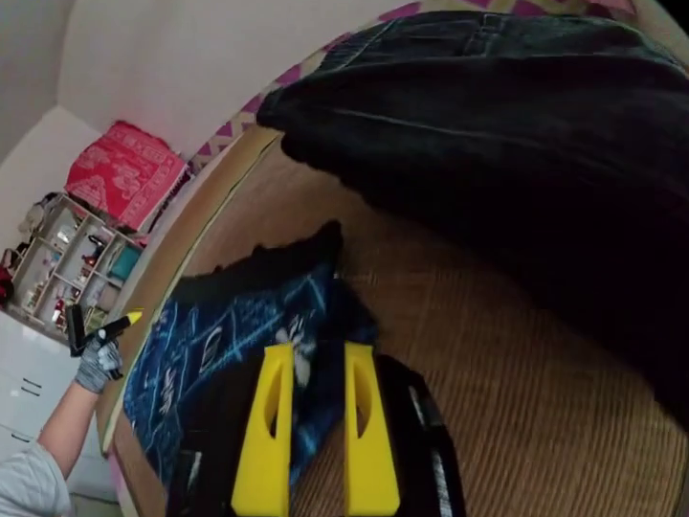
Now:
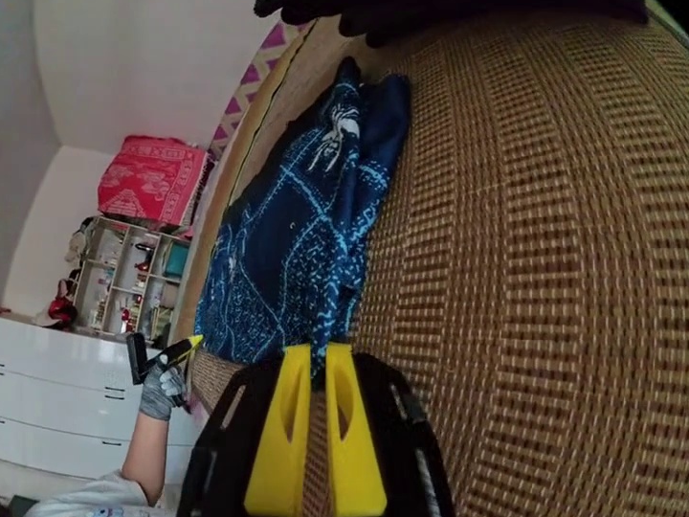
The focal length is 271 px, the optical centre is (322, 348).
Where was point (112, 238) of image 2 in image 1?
[68, 221]
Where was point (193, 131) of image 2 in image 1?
[181, 139]
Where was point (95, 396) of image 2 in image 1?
[11, 385]
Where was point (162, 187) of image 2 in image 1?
[132, 185]
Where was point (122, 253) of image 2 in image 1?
[74, 240]
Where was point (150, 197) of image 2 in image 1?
[118, 192]
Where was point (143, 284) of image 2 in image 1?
[84, 279]
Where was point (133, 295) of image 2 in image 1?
[72, 288]
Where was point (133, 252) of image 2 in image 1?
[84, 242]
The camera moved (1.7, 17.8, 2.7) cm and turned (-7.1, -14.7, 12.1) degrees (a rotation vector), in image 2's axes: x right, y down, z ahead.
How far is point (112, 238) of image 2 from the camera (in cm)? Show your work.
Same point in image 1: (68, 221)
Lens distortion: too large to triangulate
Depth ≈ 248.6 cm
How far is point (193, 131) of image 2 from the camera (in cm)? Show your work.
Same point in image 1: (181, 139)
Lens distortion: too large to triangulate
Depth ≈ 210.6 cm
